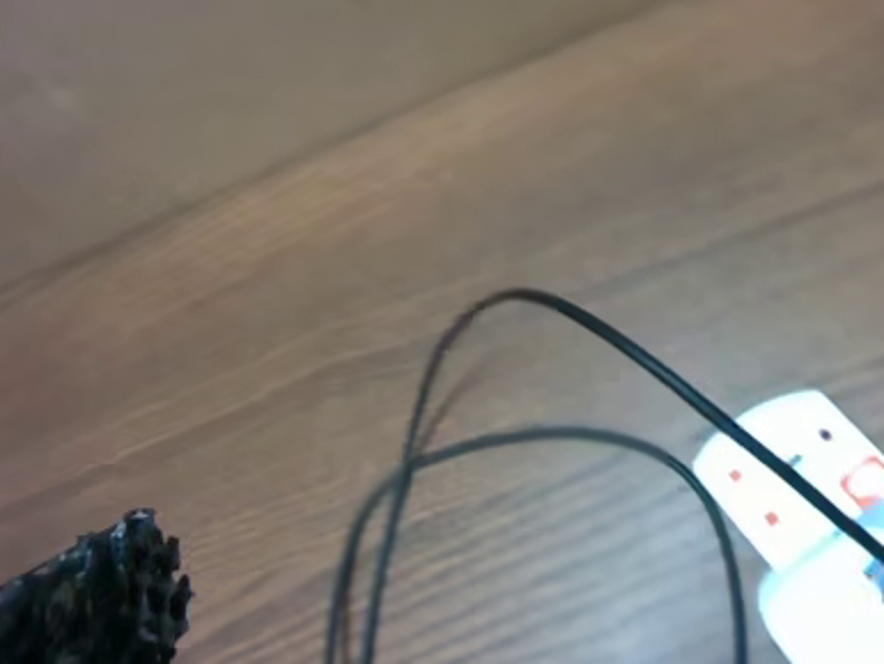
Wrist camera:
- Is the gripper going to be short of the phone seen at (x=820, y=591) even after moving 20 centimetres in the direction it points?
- Nope.
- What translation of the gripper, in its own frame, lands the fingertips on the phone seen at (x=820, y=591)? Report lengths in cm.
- 9.3 centimetres right; 13.2 centimetres down; 11.9 centimetres forward.
